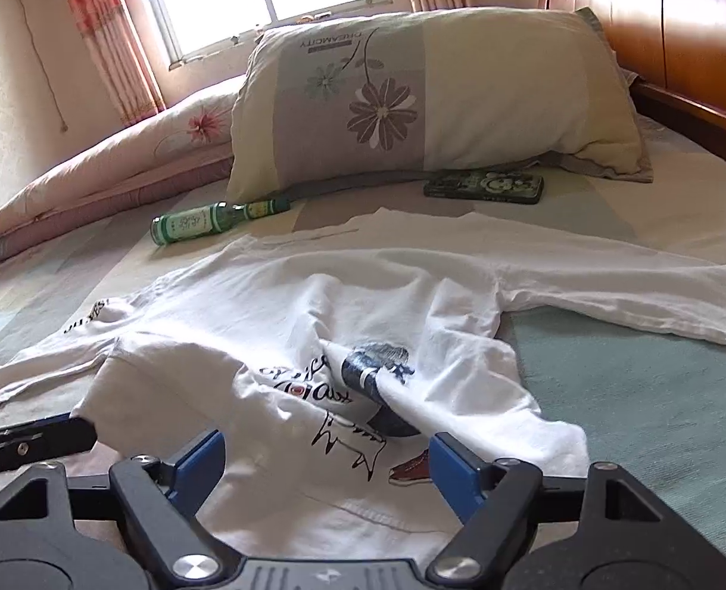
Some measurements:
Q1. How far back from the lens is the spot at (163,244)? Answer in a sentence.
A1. That's 27.5 inches.

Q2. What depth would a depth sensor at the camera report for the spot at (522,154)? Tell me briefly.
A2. Approximately 23.2 inches.

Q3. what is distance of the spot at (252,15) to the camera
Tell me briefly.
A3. Roughly 88.8 inches from the viewpoint.

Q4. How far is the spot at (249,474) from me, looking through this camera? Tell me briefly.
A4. 9.5 inches from the camera.

